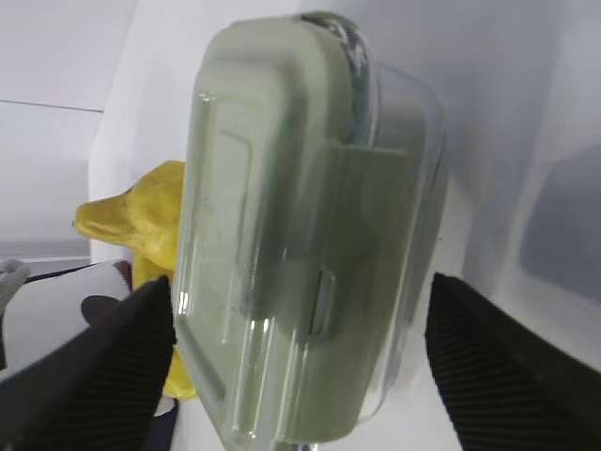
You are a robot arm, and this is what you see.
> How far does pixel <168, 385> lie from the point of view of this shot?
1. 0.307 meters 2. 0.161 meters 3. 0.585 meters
1. 0.307 meters
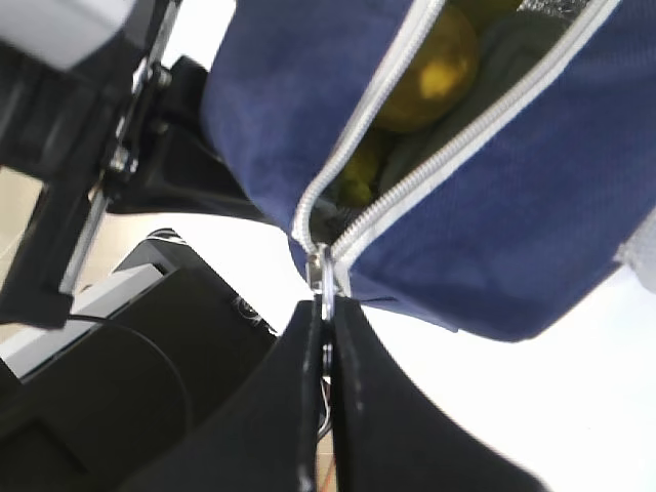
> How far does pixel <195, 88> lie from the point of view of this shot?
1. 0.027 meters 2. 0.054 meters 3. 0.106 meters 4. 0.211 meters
4. 0.211 meters
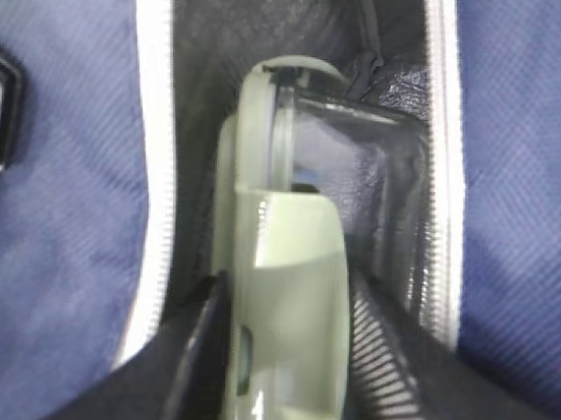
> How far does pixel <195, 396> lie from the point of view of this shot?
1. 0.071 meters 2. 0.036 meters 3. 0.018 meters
1. 0.071 meters
